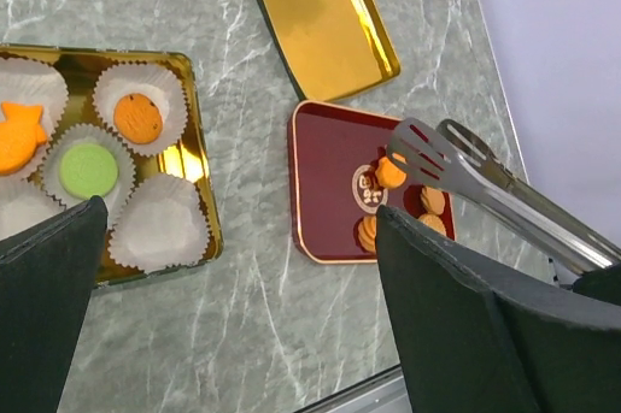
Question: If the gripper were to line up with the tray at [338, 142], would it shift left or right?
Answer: right

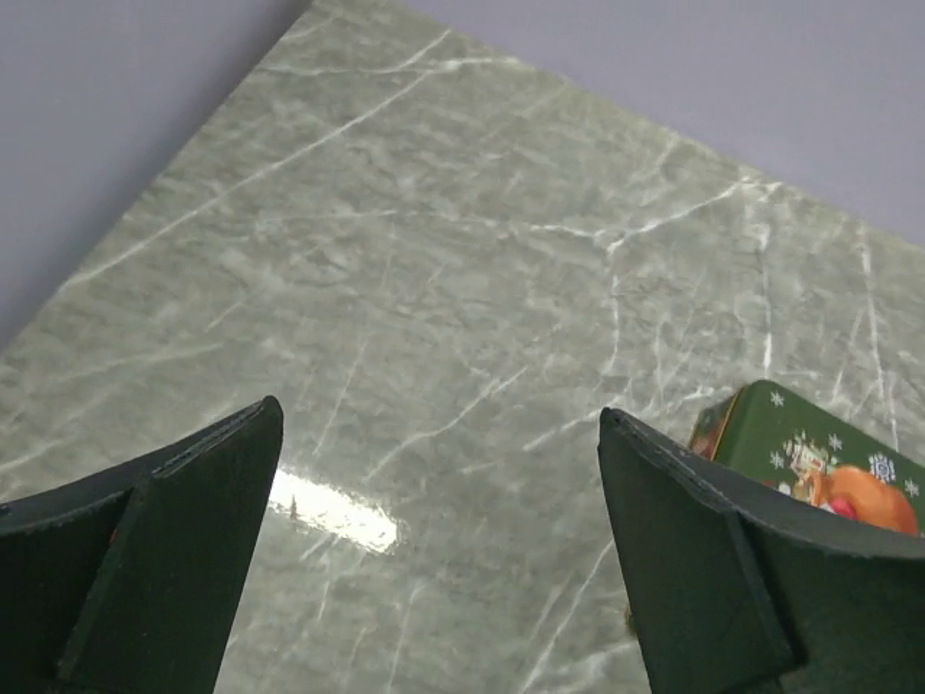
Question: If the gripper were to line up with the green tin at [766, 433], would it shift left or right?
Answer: right

